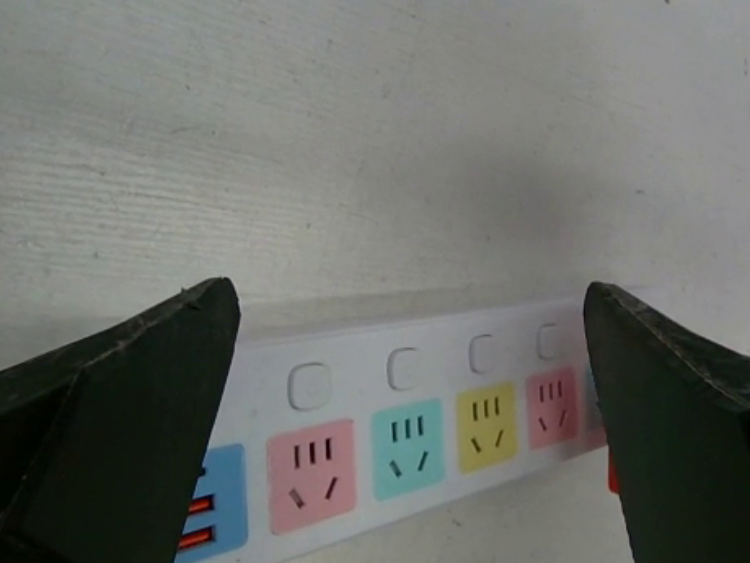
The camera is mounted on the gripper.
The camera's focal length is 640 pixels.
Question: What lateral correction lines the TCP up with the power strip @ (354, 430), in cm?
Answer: 2.3 to the left

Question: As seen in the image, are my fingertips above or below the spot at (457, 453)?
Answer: above

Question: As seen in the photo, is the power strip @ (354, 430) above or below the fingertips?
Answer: below

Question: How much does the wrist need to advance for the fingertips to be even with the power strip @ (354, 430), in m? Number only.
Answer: 0.009

